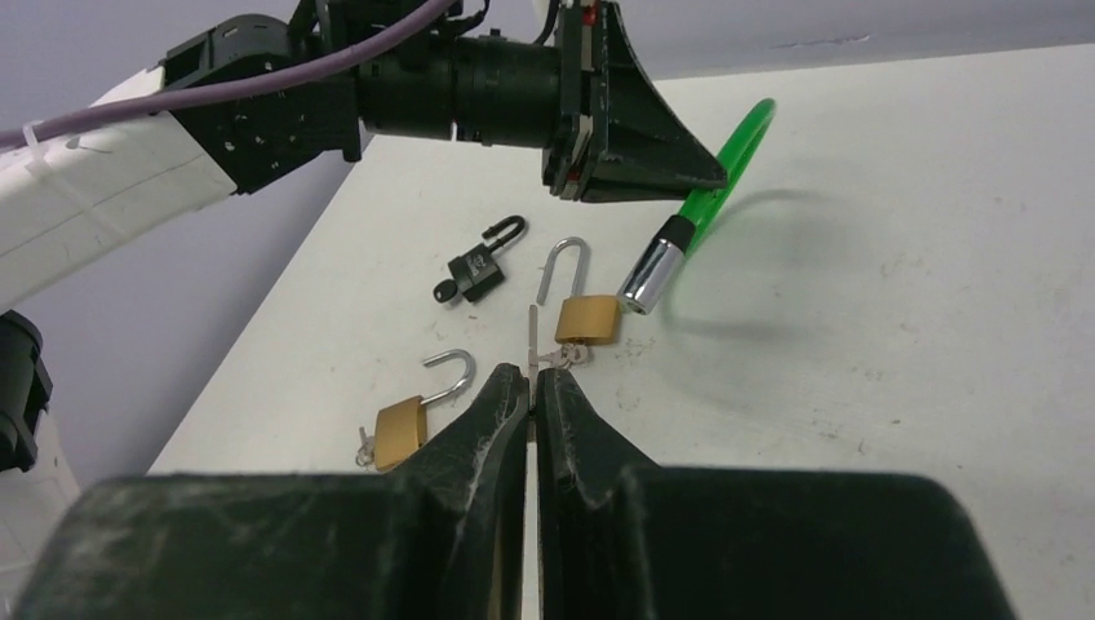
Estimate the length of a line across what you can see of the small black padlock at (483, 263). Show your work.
Actual span ≈ 5.1 cm
Edges: (471, 249), (500, 283)
Apparent span = √((500 − 471)² + (283 − 249)²) = 45 px
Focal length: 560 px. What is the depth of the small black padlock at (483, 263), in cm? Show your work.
Distance from the camera = focal length × actual span / apparent span = 560 × 5.1 / 45 = 63.5 cm
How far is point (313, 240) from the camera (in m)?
0.843
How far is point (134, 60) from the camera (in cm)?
67.9
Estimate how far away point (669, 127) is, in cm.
31.7
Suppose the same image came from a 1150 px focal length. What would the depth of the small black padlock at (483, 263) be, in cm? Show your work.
Distance from the camera = focal length × actual span / apparent span = 1150 × 5.1 / 45 = 130.3 cm
